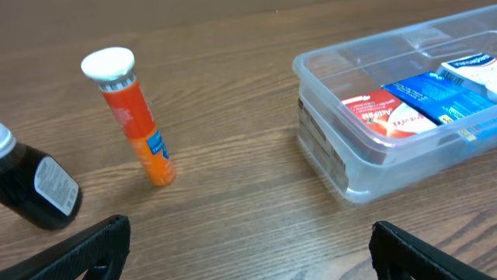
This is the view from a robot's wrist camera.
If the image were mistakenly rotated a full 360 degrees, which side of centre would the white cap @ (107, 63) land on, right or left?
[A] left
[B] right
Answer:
A
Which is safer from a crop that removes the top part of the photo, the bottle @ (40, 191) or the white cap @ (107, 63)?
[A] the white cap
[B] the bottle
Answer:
B
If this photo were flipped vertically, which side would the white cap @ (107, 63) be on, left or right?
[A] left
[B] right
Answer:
A
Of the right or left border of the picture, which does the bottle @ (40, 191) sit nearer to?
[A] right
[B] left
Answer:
B
